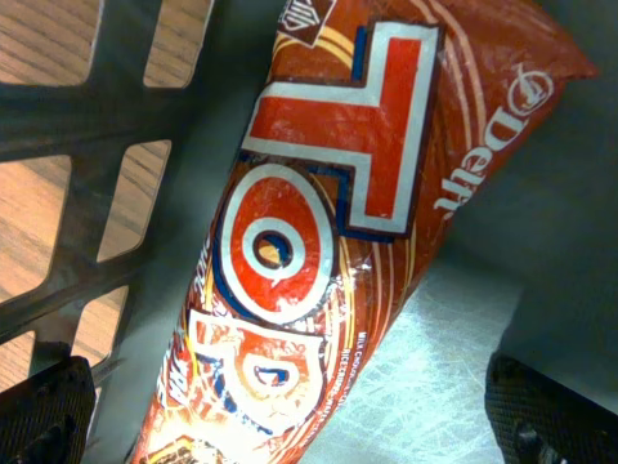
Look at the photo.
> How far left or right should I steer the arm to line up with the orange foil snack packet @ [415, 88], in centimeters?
right: 2.1
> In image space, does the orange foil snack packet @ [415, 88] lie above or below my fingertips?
above
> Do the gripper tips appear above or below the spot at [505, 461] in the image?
above
